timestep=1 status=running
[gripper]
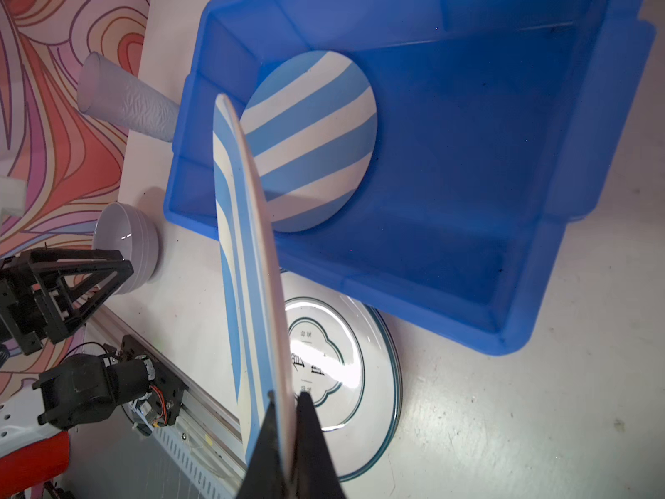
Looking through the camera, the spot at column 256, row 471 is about 6.1 cm away.
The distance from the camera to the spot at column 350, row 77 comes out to 30.4 cm.
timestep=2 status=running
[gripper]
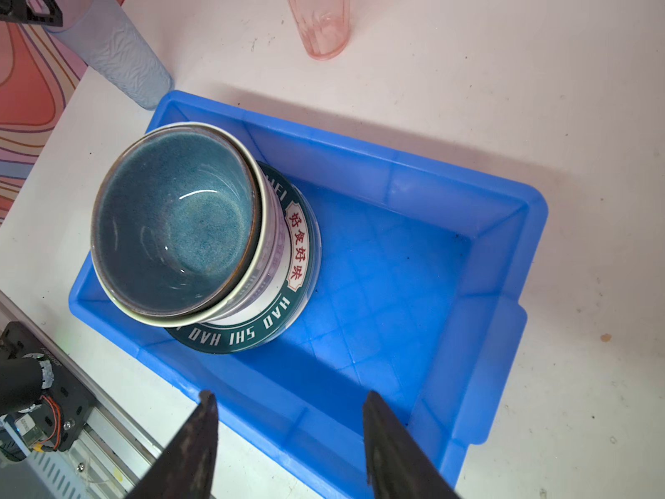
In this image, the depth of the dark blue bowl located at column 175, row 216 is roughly 25.6 cm.
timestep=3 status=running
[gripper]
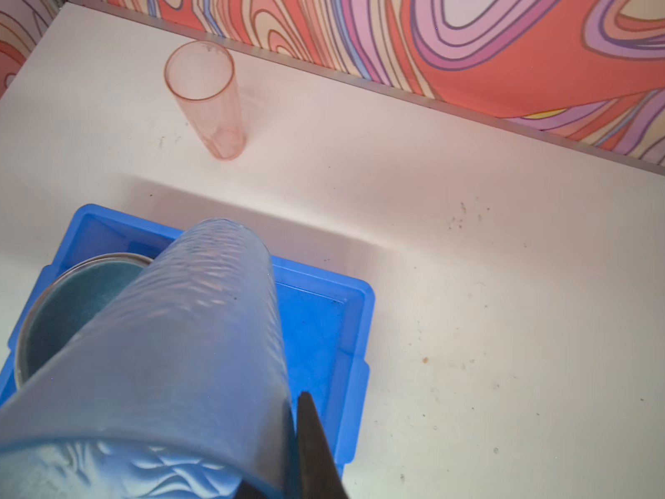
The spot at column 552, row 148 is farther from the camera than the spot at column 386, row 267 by 9.0 cm.
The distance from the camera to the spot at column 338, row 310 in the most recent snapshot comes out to 39.6 cm.
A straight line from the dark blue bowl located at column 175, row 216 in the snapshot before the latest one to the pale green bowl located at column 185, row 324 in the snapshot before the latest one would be 11.6 cm long.
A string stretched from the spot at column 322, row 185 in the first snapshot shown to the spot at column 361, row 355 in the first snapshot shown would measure 17.2 cm.
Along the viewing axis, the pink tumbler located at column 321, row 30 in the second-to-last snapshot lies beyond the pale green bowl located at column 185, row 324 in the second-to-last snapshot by 14.4 cm.
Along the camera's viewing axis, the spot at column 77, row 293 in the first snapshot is 26.1 cm out.
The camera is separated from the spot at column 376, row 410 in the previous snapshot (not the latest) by 8.5 cm.
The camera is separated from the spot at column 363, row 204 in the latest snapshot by 44.8 cm.
